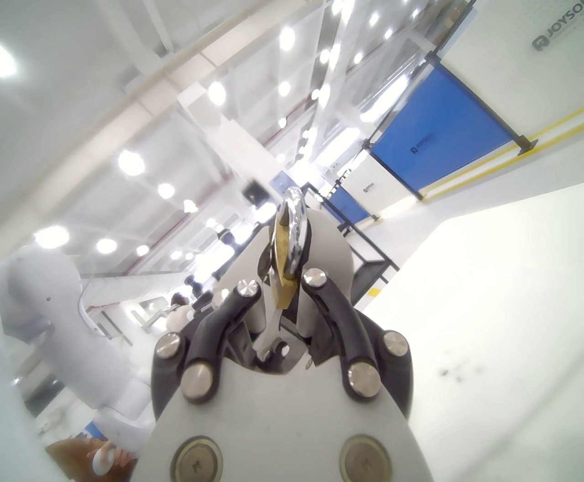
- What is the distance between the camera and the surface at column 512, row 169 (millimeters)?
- 1666 mm
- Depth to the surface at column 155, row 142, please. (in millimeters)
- 2955 mm
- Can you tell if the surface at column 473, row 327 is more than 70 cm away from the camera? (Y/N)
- N
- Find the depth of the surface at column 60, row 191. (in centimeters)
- 219.6 cm
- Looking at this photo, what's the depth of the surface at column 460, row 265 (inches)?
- 16.9 in
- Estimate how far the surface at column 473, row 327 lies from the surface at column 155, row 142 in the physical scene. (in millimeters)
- 3641 mm
